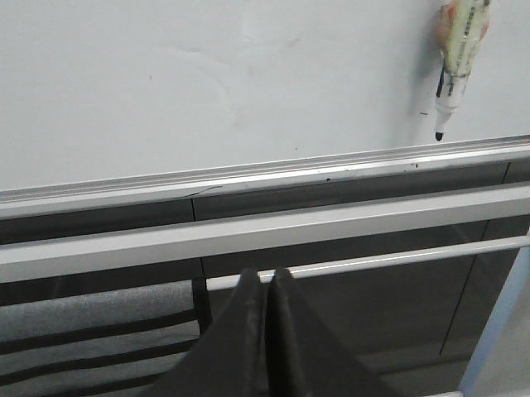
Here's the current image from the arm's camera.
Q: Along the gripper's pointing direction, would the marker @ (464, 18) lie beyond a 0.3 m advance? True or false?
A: false
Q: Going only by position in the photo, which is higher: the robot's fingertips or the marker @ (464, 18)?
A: the marker @ (464, 18)
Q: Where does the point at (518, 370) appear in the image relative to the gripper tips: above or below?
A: below
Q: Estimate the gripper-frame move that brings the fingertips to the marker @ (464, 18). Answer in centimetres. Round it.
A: right by 11 cm, up by 8 cm and forward by 13 cm
